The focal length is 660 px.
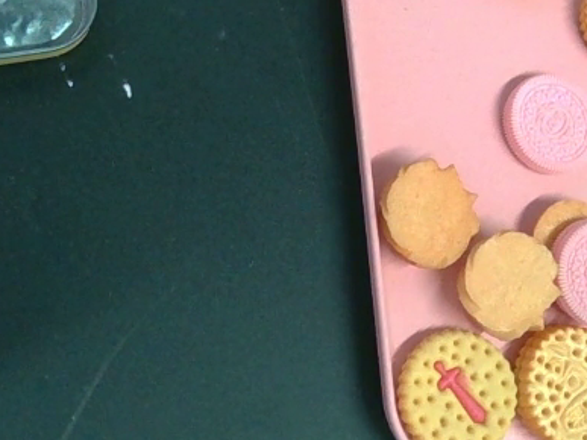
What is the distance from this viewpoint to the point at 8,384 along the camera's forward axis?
0.223 meters

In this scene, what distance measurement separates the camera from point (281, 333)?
0.246 metres

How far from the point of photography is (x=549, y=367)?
0.253 meters

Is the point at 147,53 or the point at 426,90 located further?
the point at 426,90

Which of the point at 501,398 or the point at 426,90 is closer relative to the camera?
the point at 501,398

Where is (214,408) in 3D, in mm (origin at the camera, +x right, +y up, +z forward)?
(-28, -67, 236)

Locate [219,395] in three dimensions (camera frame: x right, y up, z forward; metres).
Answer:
(-0.026, -0.063, 0.237)

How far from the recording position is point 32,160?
9.35 inches

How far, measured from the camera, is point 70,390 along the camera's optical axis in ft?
0.744

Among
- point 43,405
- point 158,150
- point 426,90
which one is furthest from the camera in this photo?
point 426,90

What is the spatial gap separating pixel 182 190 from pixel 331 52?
84 millimetres

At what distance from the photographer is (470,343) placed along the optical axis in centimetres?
25.1

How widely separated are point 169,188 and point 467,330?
0.126 m

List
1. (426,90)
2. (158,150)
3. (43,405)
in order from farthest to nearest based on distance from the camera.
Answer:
(426,90), (158,150), (43,405)

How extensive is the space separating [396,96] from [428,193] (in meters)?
0.047

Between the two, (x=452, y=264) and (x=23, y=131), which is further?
(x=452, y=264)

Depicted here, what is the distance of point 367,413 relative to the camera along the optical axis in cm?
24.8

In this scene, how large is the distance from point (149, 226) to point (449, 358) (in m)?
0.122

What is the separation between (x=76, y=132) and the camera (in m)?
0.243

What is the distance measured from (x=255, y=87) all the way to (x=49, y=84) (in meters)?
0.076

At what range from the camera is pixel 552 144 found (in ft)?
0.912

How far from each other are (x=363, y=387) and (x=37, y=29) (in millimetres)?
178

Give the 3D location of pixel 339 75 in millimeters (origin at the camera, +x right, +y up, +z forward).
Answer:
(19, 59, 270)
